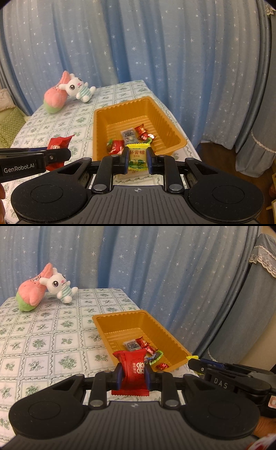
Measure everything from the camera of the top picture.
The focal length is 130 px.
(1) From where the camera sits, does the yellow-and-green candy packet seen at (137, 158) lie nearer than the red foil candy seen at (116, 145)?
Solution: Yes.
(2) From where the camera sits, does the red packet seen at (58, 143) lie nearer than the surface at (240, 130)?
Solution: Yes.
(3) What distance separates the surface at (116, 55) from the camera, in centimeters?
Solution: 77.6 centimeters.
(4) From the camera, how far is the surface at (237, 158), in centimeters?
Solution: 92.7 centimeters.
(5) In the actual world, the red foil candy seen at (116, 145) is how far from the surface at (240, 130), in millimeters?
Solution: 1146 millimeters.
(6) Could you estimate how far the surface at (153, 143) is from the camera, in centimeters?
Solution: 35.8 centimeters.
